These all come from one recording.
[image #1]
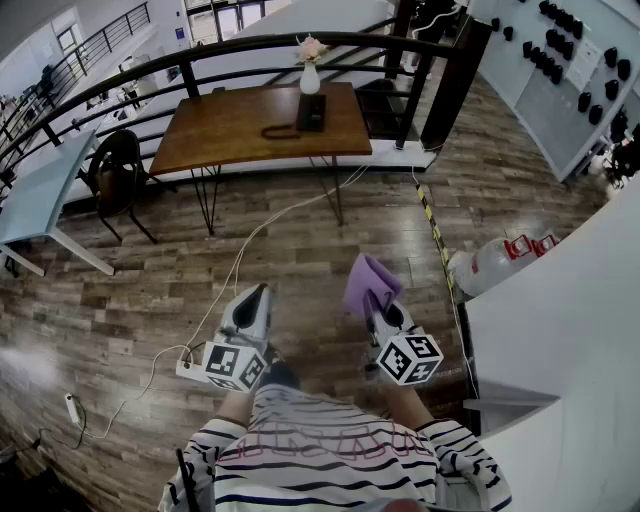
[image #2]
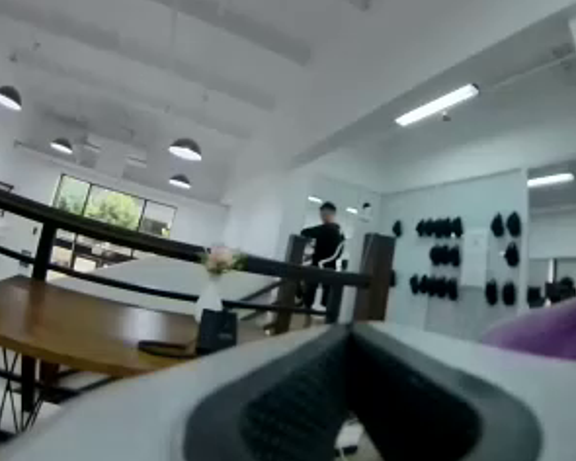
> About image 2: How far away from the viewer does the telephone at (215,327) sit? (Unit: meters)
1.09
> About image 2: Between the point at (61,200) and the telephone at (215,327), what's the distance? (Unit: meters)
7.89
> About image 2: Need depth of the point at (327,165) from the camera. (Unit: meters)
4.92
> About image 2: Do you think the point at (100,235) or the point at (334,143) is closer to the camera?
point at (100,235)
